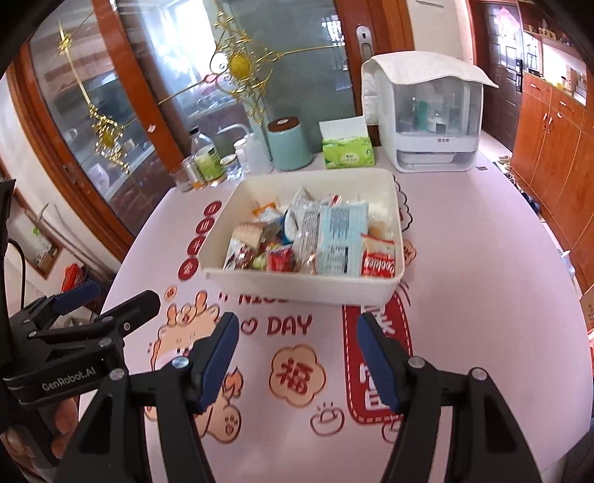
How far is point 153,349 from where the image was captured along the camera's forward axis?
34.4 centimetres

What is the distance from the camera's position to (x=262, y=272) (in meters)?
0.299

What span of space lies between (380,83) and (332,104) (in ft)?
0.643

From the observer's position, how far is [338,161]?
55.8 cm

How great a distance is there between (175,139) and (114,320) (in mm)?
760

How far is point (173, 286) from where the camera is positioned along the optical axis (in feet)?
1.450

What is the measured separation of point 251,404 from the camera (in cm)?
25.8

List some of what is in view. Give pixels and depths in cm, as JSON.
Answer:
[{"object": "cream plastic bin", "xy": [296, 290], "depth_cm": 32.0}, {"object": "red cookie pack", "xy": [378, 260], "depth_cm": 29.7}, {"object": "light blue packet", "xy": [334, 237], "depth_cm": 33.8}]

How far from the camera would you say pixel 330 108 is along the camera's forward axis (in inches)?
23.60

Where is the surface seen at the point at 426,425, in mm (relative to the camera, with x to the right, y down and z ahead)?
(39, 53, 43)

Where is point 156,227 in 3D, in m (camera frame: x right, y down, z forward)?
(-0.437, -0.049, 0.625)

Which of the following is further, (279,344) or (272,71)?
(272,71)

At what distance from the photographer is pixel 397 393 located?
2.47 inches

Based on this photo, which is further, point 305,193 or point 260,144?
point 260,144

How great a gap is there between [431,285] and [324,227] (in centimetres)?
19.6

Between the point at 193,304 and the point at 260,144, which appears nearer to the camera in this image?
the point at 193,304

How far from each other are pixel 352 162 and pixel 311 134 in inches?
7.67

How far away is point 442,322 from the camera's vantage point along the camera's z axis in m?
0.272
